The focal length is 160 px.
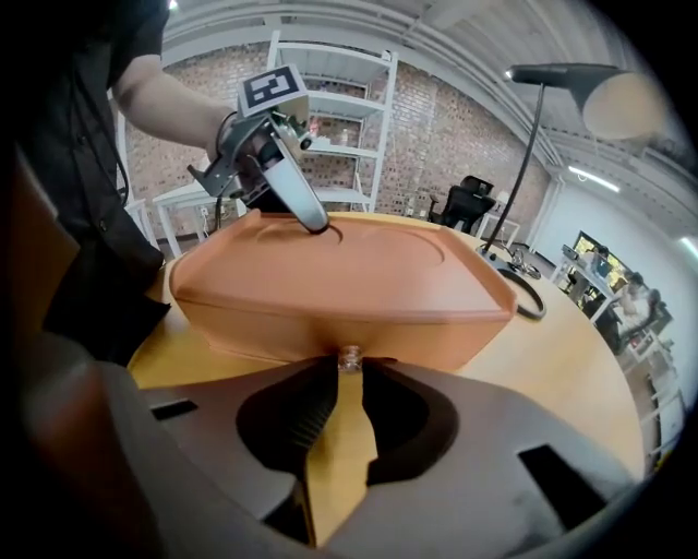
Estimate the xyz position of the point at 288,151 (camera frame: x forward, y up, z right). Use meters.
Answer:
(0.122, 0.114, -0.057)

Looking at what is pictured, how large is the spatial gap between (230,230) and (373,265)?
135 mm

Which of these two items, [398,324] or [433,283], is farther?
[433,283]

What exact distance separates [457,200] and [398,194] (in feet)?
2.897

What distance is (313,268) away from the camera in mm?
110

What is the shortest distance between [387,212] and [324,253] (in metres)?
2.320

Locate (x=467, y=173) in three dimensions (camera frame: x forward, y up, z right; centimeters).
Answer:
(199.3, 162.6, 181.8)

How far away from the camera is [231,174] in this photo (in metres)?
0.123

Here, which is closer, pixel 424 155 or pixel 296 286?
pixel 296 286

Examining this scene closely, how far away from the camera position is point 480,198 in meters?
1.236

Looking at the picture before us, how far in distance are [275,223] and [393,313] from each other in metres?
0.154

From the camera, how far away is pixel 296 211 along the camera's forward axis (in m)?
0.145

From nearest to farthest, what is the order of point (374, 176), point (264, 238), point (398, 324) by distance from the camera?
point (398, 324) → point (264, 238) → point (374, 176)

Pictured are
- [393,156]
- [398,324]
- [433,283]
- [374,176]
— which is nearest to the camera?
[398,324]

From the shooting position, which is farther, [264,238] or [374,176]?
[374,176]

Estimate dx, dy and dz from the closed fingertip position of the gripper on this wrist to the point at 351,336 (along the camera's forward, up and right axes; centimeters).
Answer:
(-1.6, 1.9, 0.7)

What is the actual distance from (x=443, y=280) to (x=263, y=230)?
168 mm

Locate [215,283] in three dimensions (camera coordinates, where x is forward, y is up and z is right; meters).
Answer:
(0.088, -0.004, -0.087)

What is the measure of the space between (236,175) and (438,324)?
0.693 feet

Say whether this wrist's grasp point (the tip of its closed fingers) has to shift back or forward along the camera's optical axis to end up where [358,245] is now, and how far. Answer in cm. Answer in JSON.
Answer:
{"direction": "forward", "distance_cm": 3.4}

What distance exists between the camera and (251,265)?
0.345ft

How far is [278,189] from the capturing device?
135 mm

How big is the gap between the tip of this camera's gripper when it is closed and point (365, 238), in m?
0.103

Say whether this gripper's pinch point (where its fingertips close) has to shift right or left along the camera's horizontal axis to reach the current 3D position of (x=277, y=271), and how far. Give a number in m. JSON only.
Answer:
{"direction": "left", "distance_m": 0.042}

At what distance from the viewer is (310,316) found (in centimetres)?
8.1

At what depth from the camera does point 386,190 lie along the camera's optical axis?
2008 millimetres

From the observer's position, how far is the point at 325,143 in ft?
3.876
